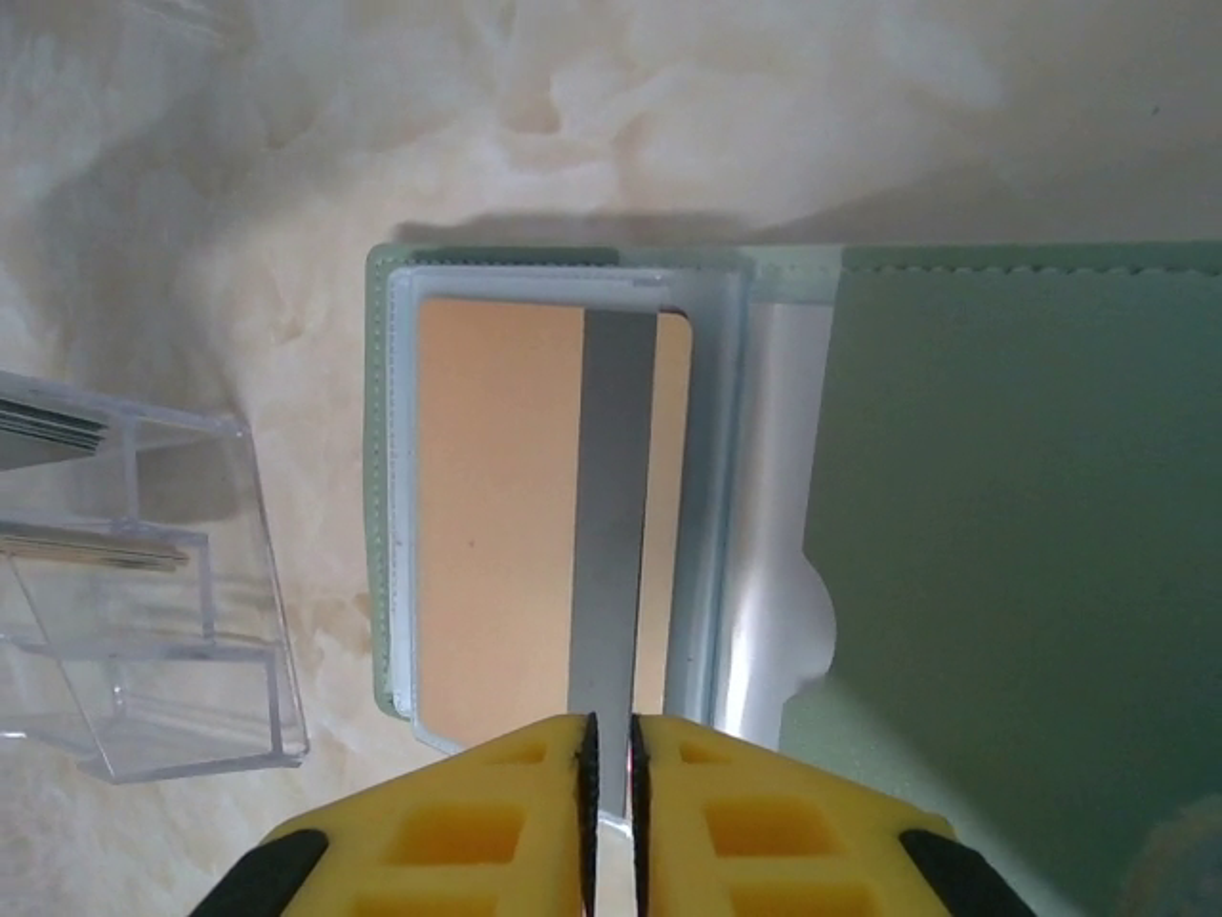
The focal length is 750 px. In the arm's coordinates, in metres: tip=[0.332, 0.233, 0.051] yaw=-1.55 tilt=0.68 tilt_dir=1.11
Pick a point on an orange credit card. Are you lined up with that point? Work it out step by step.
Orange credit card: pixel (499, 518)
Going straight down, the gripper lands at: (726, 667)
Offset right in the picture ≈ -0.042 m
Offset up in the picture ≈ 0.020 m
Picture right, in the arm's axes = (cos(yaw), sin(yaw)) = (cos(-1.55), sin(-1.55)) = (0.021, -1.000)
Picture up, in the arm's axes = (-sin(yaw), cos(yaw)) = (1.000, 0.021)
Move = offset right × picture right + offset up × picture up = -0.042 × (0.021, -1.000) + 0.020 × (1.000, 0.021) = (0.019, 0.042) m
Target = tip + move = (0.332, 0.233) + (0.019, 0.042) = (0.351, 0.275) m
Distance to move = √(0.019² + 0.042²) = 0.046 m
Lined up (within 0.02 m)? 0.046 ≥ 0.02, so no
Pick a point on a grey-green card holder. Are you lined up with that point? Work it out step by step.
Grey-green card holder: pixel (1012, 537)
Going straight down, the gripper lands at: (726, 667)
Offset right in the picture ≈ 0.039 m
Offset up in the picture ≈ 0.027 m
Picture right, in the arm's axes = (cos(yaw), sin(yaw)) = (cos(-1.55), sin(-1.55)) = (0.021, -1.000)
Picture up, in the arm's axes = (-sin(yaw), cos(yaw)) = (1.000, 0.021)
Move = offset right × picture right + offset up × picture up = 0.039 × (0.021, -1.000) + 0.027 × (1.000, 0.021) = (0.028, -0.038) m
Target = tip + move = (0.332, 0.233) + (0.028, -0.038) = (0.360, 0.195) m
Distance to move = √(0.028² + (-0.038)²) = 0.047 m
Lined up (within 0.02 m)? 0.047 ≥ 0.02, so no
